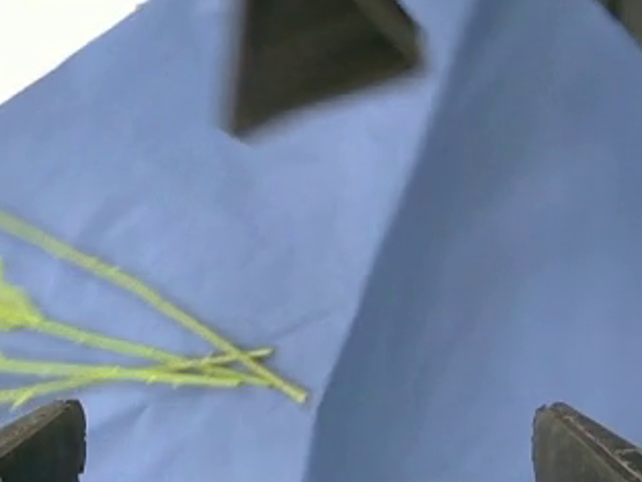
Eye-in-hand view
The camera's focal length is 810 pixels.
Please report the distance between the lens and pixel (386, 294). In inches, please. Reply in plain English.
Roughly 21.2 inches from the viewpoint.
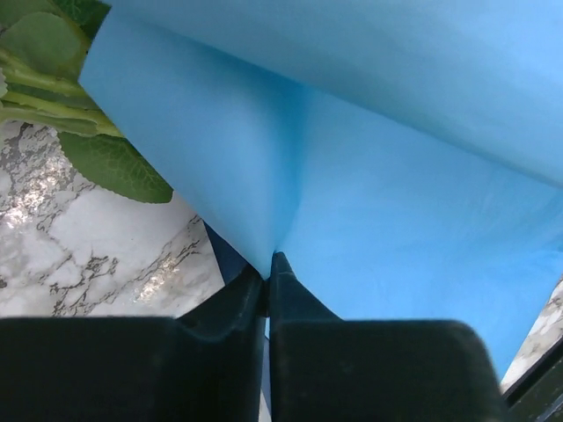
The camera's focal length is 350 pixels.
Please report the distance between the lens and pixel (125, 192). In inches, please. Reply in plain English.
Roughly 4.5 inches from the viewpoint.
